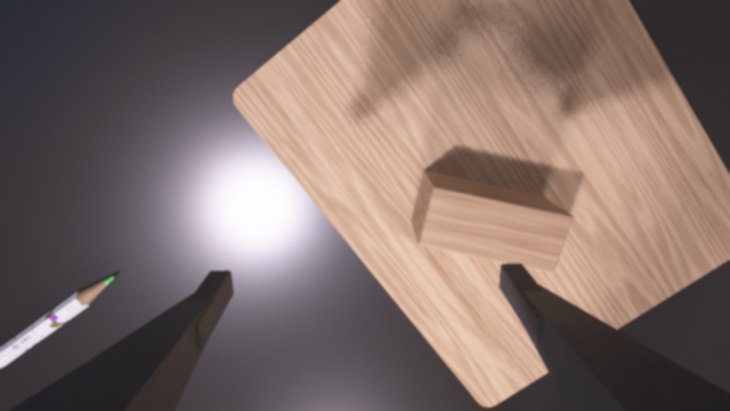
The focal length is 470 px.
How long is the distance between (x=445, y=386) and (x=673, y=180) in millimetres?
190

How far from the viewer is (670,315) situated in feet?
0.993

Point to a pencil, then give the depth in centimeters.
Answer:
(49, 322), 29.4 centimeters

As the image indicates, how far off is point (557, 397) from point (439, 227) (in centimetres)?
17.0

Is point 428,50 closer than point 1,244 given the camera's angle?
Yes

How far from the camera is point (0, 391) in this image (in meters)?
0.318

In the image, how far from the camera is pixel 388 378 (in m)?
0.315

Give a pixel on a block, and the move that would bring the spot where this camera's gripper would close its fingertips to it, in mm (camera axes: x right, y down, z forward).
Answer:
(489, 222), offset (63, -16, 83)

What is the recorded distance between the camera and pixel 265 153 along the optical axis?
0.277 metres

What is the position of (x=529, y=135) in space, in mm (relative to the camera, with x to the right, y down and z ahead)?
(95, -40, 272)

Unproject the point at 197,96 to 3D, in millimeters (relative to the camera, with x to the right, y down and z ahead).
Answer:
(-95, -62, 268)

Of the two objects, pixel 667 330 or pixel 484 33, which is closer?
pixel 484 33

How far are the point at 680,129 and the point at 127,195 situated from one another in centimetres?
32.6

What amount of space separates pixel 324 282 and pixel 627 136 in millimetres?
199

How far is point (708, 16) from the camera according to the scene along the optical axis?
0.257m

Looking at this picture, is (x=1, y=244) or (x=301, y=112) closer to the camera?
(x=301, y=112)

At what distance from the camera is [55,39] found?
26.1 centimetres

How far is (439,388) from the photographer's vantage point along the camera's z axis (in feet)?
1.040

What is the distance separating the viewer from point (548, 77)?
0.263 meters
